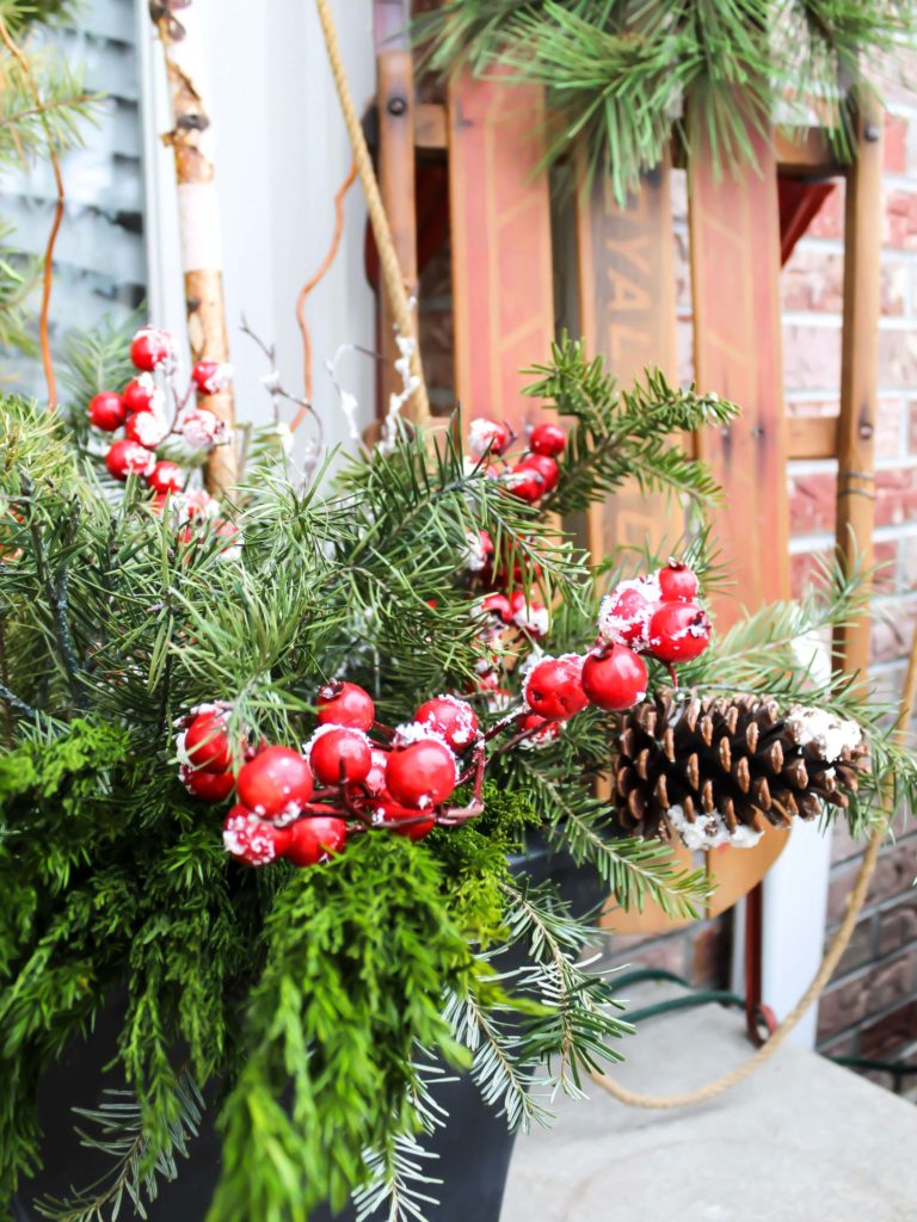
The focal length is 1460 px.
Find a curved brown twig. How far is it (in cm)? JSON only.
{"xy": [314, 283], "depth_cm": 81.9}
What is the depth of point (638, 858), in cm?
55.3
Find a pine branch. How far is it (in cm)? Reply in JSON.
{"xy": [622, 430], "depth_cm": 64.2}
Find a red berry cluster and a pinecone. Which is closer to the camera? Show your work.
Red berry cluster: at (334, 775), depth: about 45.6 cm
Pinecone: at (730, 766), depth: about 55.8 cm
Compare the depths: 45.6 < 55.8
Answer: red berry cluster
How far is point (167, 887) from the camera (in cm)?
46.6
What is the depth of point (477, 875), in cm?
47.2
